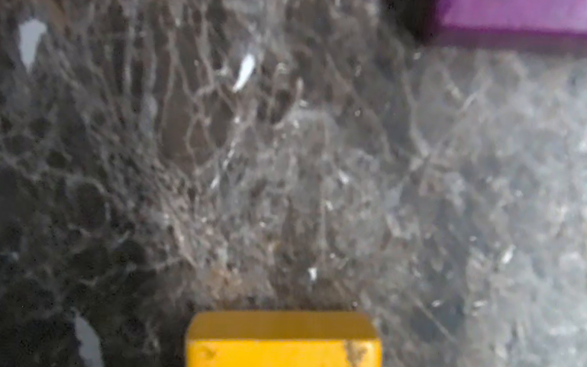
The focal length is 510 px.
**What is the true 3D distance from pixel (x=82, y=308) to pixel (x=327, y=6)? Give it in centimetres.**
6.9 cm

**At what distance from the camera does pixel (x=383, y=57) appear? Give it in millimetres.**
89 mm

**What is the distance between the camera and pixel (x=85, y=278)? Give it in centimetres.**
9.6 cm

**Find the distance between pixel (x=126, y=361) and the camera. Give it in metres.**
0.096 m

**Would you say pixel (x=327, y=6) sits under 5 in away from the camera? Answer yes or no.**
yes

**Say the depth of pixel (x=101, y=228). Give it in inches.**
3.8 in

